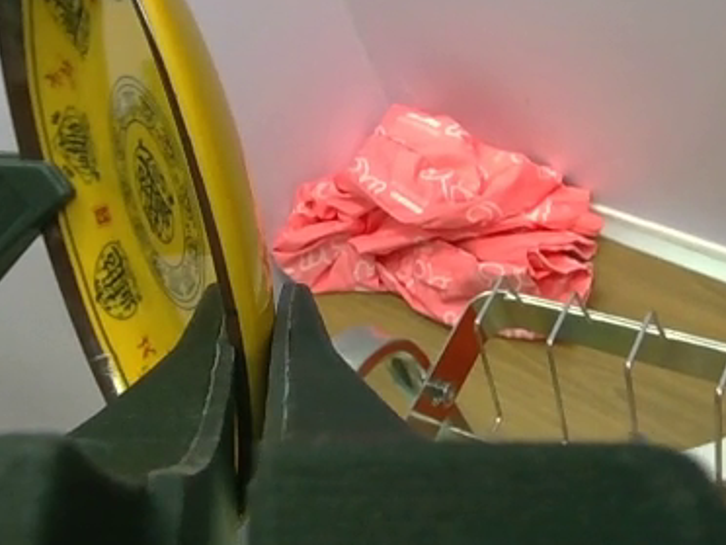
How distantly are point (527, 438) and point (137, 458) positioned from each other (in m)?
0.664

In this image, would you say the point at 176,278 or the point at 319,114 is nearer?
the point at 176,278

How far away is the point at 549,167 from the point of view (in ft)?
2.745

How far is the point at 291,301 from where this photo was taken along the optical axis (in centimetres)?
13.3

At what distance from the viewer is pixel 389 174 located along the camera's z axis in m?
0.779

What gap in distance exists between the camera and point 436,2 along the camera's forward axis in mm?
747

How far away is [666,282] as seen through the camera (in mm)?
748

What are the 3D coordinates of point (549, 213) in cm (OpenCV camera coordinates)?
(18.3, -5.9, 77.6)

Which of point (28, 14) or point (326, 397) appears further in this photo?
point (28, 14)

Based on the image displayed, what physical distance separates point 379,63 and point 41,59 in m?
0.735

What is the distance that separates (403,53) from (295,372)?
802 millimetres

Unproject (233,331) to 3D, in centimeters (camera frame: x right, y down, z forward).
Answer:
(-1.9, 0.8, 11.3)

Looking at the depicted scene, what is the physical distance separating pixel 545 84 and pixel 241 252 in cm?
68.2

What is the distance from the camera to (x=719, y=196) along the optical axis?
0.700 meters

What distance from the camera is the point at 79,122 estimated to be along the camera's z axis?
205mm

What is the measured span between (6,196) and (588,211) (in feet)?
2.194

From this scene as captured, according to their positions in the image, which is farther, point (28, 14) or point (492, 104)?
point (492, 104)

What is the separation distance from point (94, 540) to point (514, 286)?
2.271 ft

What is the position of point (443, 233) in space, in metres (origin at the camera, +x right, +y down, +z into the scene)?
(0.079, -0.040, 0.775)

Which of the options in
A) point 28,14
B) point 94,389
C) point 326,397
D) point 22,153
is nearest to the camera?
point 326,397

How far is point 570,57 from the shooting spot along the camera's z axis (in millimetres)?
686

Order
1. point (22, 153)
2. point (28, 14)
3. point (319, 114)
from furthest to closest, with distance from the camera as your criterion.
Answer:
point (319, 114) → point (22, 153) → point (28, 14)

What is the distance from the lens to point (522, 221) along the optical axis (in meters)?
0.771
